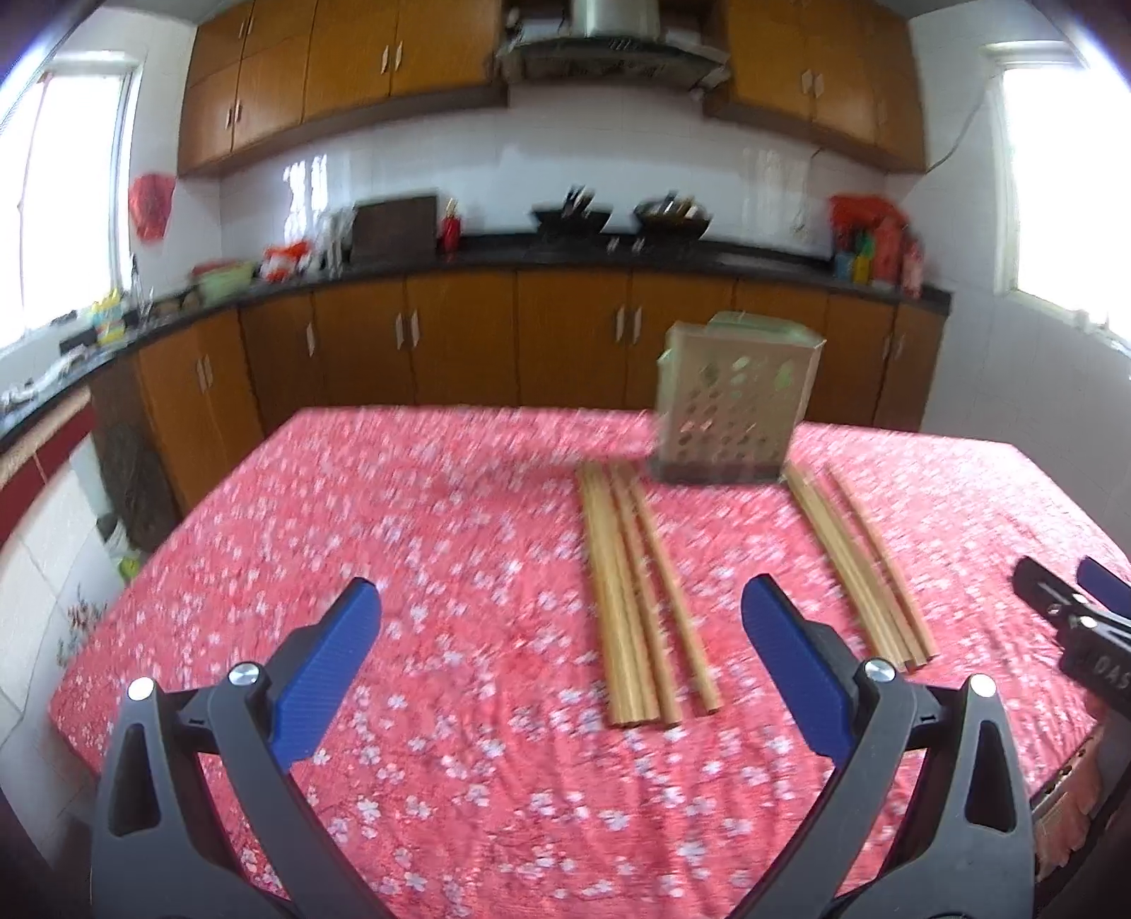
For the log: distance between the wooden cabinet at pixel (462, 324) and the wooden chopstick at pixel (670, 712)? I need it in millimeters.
1402 mm
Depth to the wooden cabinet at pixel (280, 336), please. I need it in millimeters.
1368 mm
